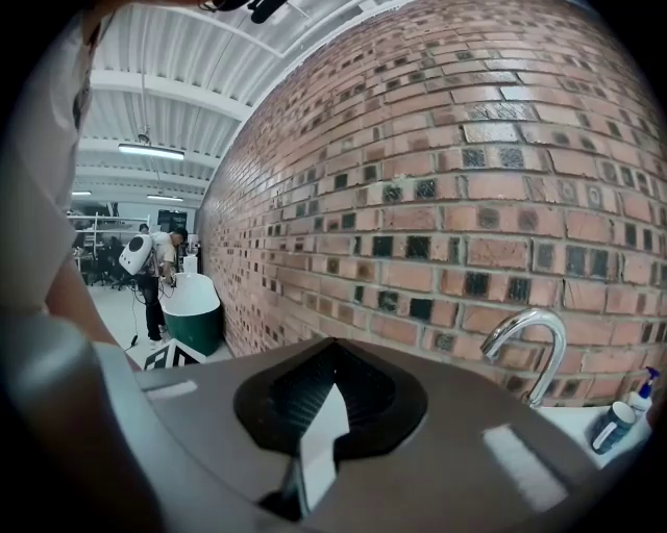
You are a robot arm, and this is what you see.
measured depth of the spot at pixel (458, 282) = 25 cm
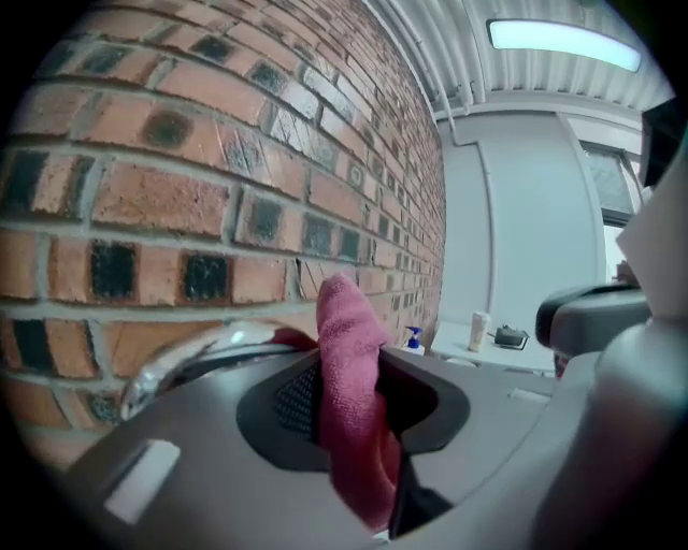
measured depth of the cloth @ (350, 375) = 7 cm
